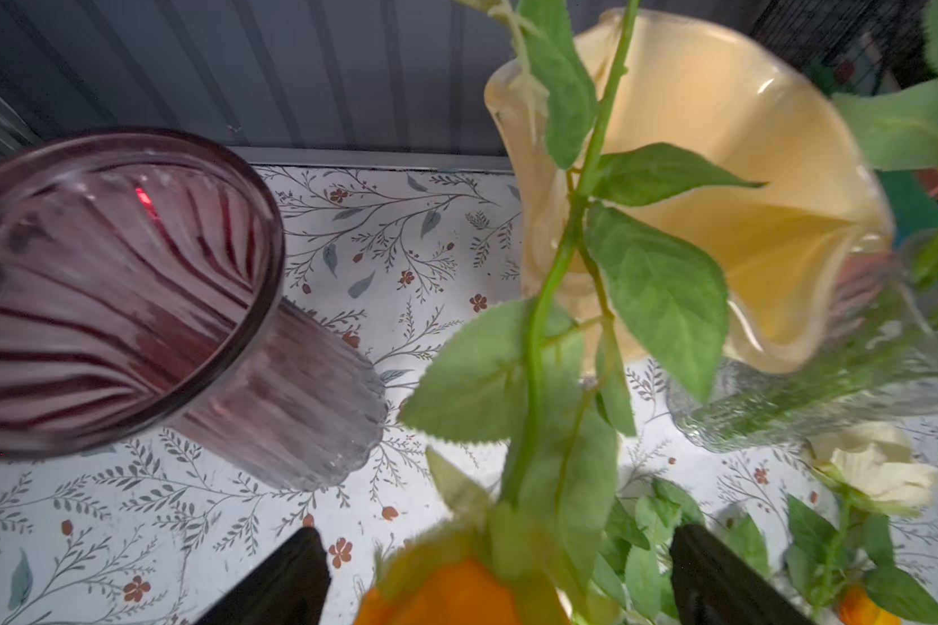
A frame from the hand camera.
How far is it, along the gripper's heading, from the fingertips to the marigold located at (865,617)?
Still 8.9 cm.
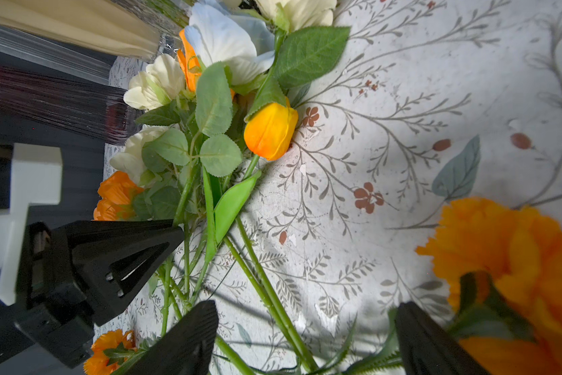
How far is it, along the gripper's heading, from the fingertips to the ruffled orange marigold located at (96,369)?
Still 11.3 cm.
